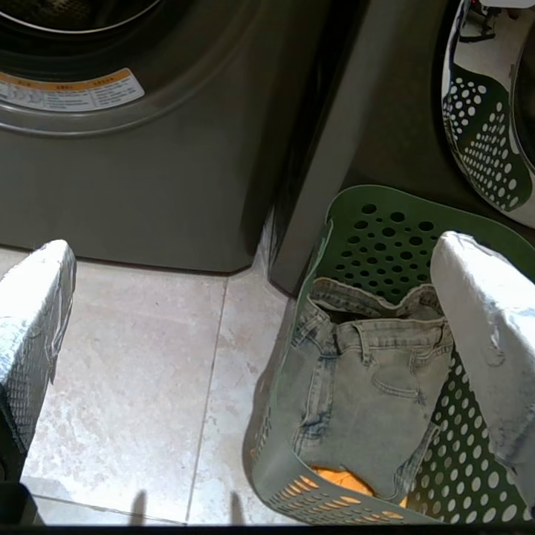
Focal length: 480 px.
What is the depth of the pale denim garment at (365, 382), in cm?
68.6
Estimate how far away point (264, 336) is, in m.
0.849
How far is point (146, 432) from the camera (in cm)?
73.1
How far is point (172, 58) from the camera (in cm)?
58.9
